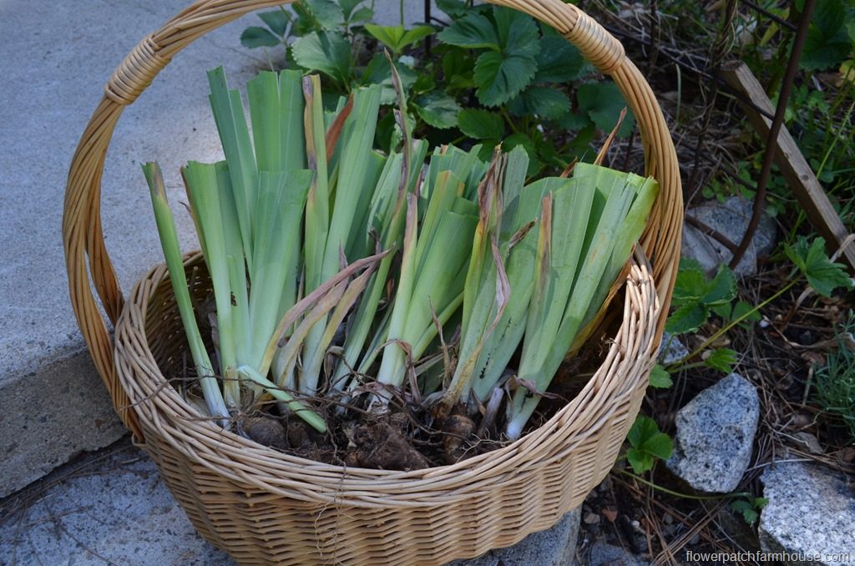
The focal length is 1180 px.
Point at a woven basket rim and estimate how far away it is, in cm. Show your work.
Location: (483, 462)
Endpoints: (133, 402), (645, 373)
Apparent size = √((645 - 133)² + (402 - 373)²) = 513 px
Physical size ≈ 39.6 cm
Depth = focal length · physical size / apparent size = 1180 · 39.6 / 513 = 91.1 cm
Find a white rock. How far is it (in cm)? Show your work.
Location: (716, 435)
Endpoints: (695, 488), (741, 376)
Apparent size = √((741 - 695)² + (488 - 376)²) = 121 px
Physical size ≈ 12.2 cm
Depth = focal length · physical size / apparent size = 1180 · 12.2 / 121 = 119.0 cm
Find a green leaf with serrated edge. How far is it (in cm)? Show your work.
Location: (397, 35)
Endpoints: (365, 30), (432, 32)
Apparent size = √((432 - 365)² + (32 - 30)²) = 67 px
Physical size ≈ 7.1 cm
Depth = focal length · physical size / apparent size = 1180 · 7.1 / 67 = 125.0 cm
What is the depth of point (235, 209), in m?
0.976
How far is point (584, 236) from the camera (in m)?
0.974
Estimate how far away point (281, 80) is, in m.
0.971
